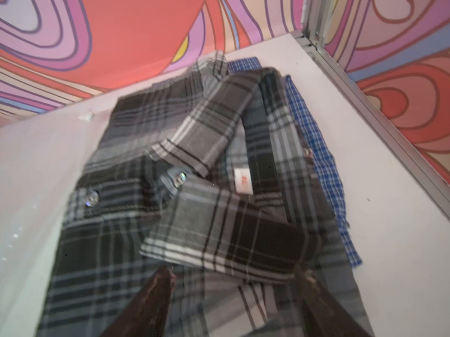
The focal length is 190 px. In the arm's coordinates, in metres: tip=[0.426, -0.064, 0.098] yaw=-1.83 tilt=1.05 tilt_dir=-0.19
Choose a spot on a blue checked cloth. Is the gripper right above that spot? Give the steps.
Blue checked cloth: at (320, 162)
Where the gripper would land: (242, 283)
Error right in the image ≈ 0.078 m
Error up in the image ≈ 0.098 m
Image right, in the arm's axes = (cos(yaw), sin(yaw)) = (cos(-1.83), sin(-1.83)) = (-0.256, -0.967)
Image up, in the arm's axes = (-sin(yaw), cos(yaw)) = (0.967, -0.256)
Move = error right * image right + error up * image up = 0.078 * (-0.256, -0.967) + 0.098 * (0.967, -0.256) = (0.075, -0.101) m
Target = tip + move = (0.426, -0.064) + (0.075, -0.101) = (0.501, -0.165) m
Length of the move = sqrt(0.075^2 + (-0.101)^2) = 0.126 m
Lined up (within 0.02 m)? 0.126 >= 0.02, so no
